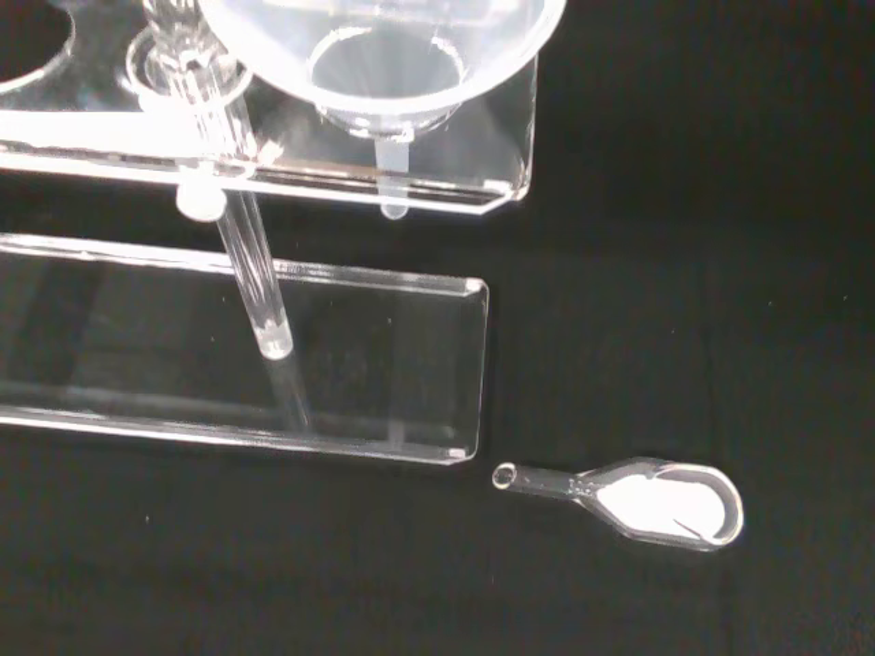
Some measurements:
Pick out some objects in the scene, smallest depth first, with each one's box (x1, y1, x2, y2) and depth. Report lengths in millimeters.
clear acrylic rack: [0, 0, 565, 465], 192 mm
translucent plastic funnel: [201, 0, 566, 141], 229 mm
clear glass tube: [144, 0, 293, 359], 233 mm
clear spoon with powder: [492, 458, 744, 551], 371 mm

